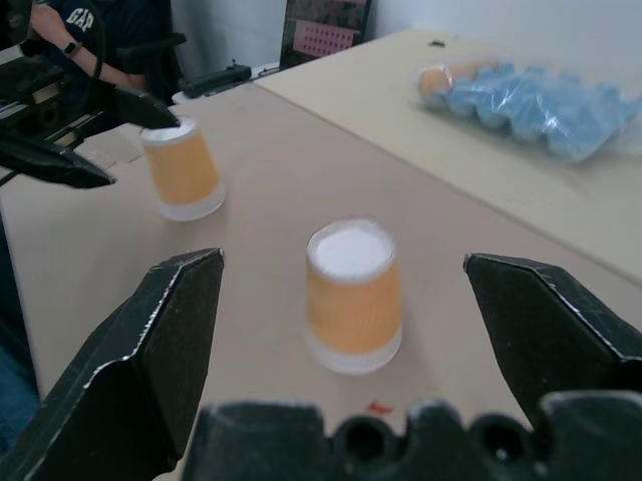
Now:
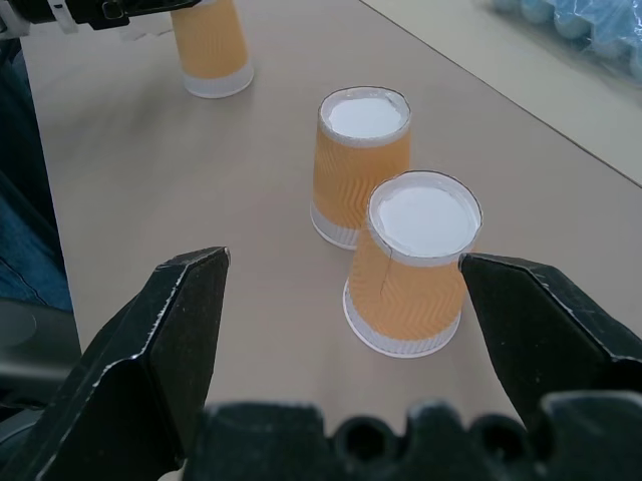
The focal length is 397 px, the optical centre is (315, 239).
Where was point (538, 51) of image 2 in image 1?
[471, 141]
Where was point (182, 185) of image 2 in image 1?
hidden
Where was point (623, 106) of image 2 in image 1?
[552, 181]
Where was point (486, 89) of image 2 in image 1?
[433, 180]
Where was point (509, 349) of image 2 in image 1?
on the gripper
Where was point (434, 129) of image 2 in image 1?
[395, 223]
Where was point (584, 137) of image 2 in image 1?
[526, 213]
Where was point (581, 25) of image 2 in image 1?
[500, 118]
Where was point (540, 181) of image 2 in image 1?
hidden
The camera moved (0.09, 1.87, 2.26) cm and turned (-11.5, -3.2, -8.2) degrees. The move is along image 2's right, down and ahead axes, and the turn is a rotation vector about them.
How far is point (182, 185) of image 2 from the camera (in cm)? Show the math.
In image 1: hidden, so can't triangulate
Estimated depth ≈ 30.9 cm
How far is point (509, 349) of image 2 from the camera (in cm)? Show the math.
In image 1: it moves with the camera, so can't triangulate
Estimated depth ≈ 8.0 cm
